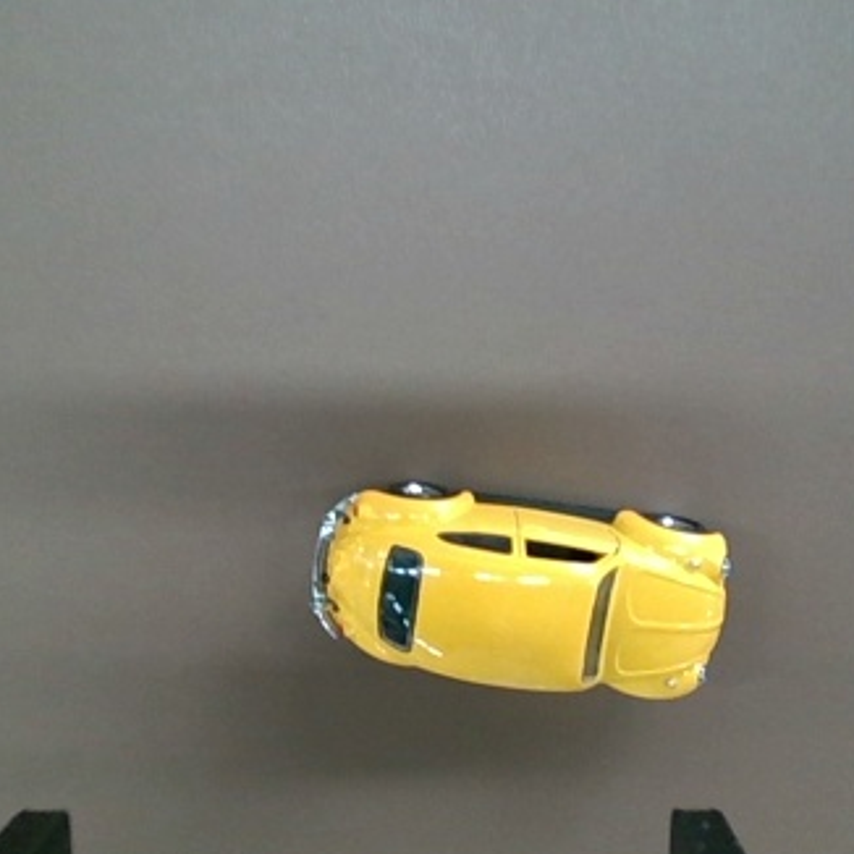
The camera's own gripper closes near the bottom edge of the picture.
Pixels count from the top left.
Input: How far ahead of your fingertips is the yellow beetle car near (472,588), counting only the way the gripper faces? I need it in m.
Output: 0.085
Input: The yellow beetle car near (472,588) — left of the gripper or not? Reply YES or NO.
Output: NO
